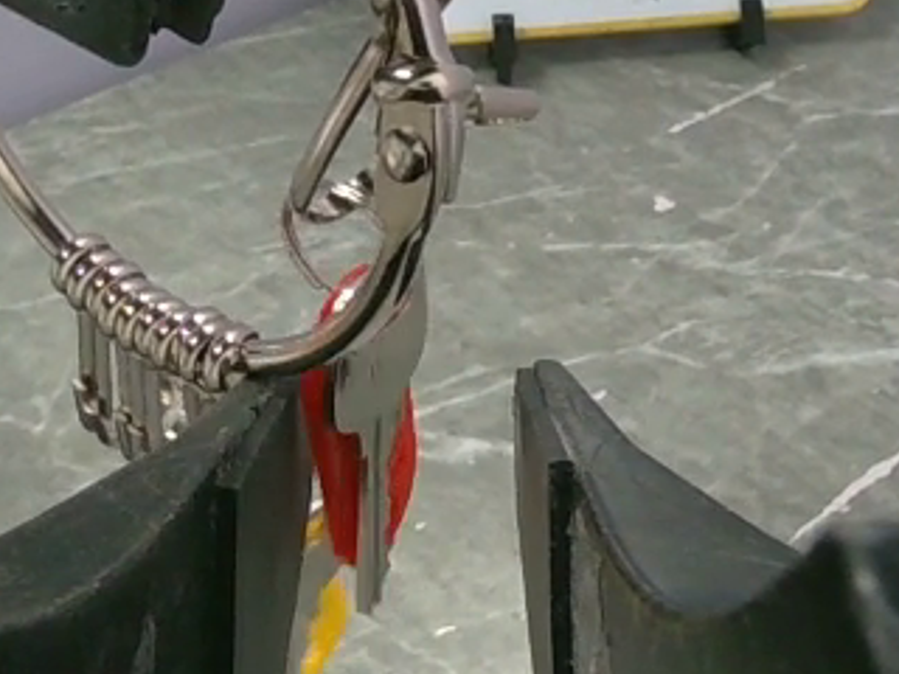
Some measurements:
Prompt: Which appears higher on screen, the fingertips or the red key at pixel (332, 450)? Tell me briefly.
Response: The fingertips are higher in the frame.

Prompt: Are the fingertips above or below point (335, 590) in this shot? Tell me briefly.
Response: The fingertips appear above point (335, 590) in the shot.

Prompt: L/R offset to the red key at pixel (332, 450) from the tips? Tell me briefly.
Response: 1.2 centimeters to the left or so.

